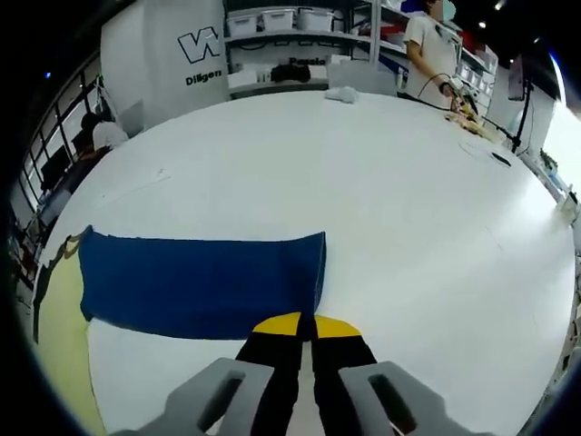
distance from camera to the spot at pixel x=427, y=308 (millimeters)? About 113 millimeters.
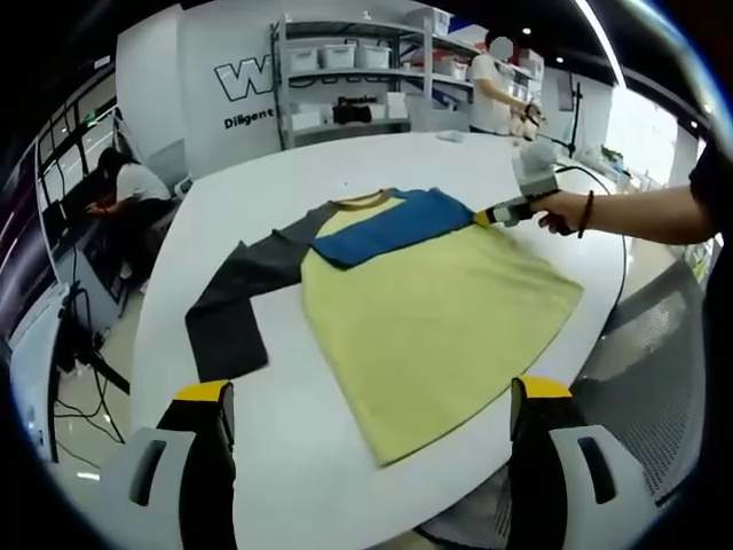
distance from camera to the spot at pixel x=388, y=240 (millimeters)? About 369 millimeters.
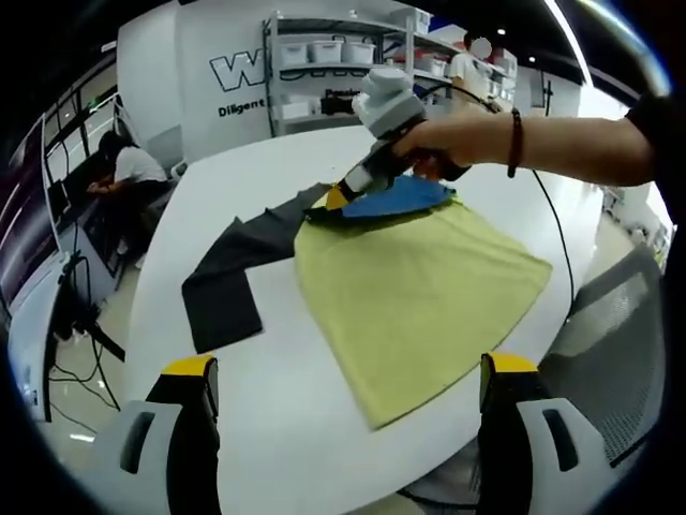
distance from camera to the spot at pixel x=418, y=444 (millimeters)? About 135 millimeters.
